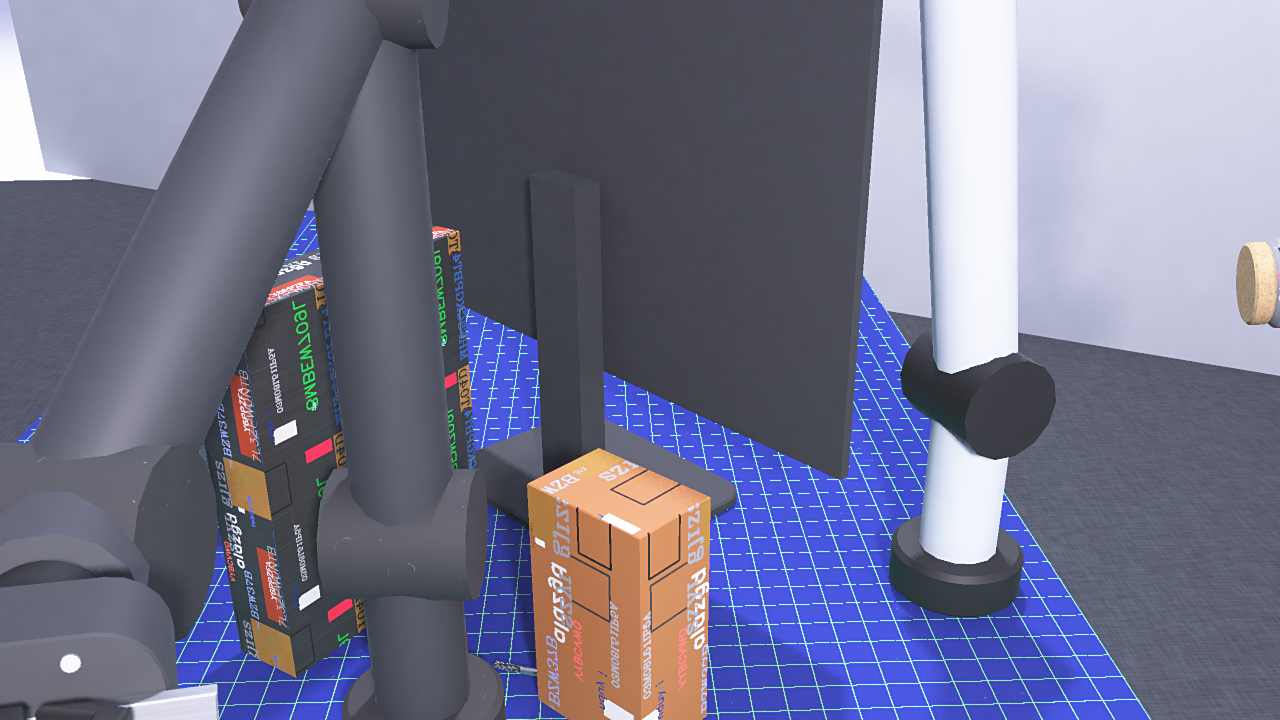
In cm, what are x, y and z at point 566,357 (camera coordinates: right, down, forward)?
(-5.9, -0.2, 93.9)

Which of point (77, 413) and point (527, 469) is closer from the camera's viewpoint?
point (77, 413)

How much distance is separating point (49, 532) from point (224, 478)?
38.4 cm

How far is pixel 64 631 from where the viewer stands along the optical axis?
30.5cm

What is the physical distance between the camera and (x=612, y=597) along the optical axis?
0.673 m

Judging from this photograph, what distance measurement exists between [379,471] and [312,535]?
17.6 centimetres

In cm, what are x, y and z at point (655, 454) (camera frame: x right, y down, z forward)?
(1.4, 8.6, 105.2)

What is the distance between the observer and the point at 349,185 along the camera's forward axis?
0.556 metres

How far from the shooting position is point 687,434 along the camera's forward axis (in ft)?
3.640

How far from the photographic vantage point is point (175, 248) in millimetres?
455

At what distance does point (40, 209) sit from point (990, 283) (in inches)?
194.51

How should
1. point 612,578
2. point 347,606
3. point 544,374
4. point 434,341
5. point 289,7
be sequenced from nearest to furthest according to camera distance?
point 289,7 → point 434,341 → point 612,578 → point 347,606 → point 544,374

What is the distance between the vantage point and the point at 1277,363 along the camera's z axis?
321.8 cm

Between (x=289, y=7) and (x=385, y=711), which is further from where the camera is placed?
(x=385, y=711)

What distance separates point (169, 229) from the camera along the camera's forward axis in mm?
458

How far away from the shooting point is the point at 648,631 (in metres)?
0.671

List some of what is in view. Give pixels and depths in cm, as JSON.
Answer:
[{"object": "monitor", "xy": [661, 215], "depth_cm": 84.5}, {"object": "bolt", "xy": [515, 668], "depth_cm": 78.5}]

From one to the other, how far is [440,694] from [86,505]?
32.9 cm
